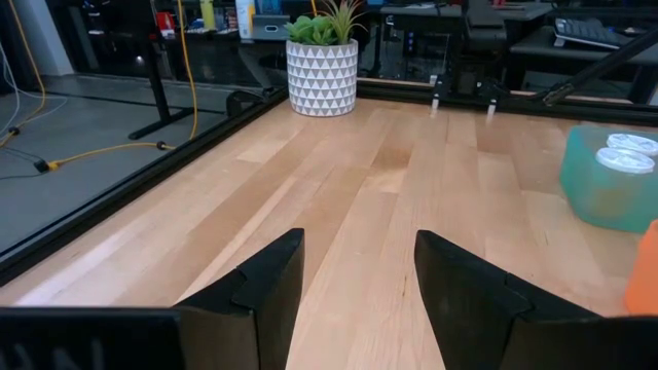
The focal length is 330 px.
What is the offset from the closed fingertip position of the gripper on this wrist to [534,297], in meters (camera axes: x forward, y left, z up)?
(-0.046, -0.029, -0.002)

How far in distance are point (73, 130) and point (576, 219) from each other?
3.205 meters

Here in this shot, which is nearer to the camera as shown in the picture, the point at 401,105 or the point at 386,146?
the point at 386,146

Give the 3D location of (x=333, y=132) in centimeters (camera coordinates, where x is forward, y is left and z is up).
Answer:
(57.0, -0.3, 9.7)

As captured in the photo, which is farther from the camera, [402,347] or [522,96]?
[522,96]

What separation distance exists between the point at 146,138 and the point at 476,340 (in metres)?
2.815

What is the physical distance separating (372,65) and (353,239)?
49.58 inches

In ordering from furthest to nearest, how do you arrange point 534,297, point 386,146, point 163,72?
1. point 163,72
2. point 386,146
3. point 534,297

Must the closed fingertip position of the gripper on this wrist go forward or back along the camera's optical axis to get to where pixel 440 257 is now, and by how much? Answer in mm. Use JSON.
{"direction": "back", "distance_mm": 25}

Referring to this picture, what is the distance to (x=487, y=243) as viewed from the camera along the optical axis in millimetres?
325

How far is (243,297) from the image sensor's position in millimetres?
63

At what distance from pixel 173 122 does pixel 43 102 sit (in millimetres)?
1530

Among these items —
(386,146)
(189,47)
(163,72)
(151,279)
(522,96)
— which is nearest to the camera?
(151,279)

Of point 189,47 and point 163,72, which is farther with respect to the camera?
point 163,72

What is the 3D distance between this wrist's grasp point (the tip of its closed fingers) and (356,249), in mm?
212

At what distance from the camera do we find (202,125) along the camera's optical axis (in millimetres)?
2672

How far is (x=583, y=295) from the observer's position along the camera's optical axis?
269mm

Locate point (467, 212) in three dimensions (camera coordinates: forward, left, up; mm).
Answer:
(370, -151, -26)

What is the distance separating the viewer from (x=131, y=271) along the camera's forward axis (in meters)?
0.290

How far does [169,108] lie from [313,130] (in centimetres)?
282.6

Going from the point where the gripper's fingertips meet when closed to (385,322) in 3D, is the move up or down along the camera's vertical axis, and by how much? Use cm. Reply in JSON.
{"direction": "down", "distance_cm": 8.1}

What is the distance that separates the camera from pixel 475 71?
0.644m

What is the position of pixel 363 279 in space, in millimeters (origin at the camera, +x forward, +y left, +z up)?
(285, -27, -77)

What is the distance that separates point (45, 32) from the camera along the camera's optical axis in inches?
131.35

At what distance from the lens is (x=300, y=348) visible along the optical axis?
23.0cm

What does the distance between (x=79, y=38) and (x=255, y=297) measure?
4.582m

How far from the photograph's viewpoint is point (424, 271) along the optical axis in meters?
0.096
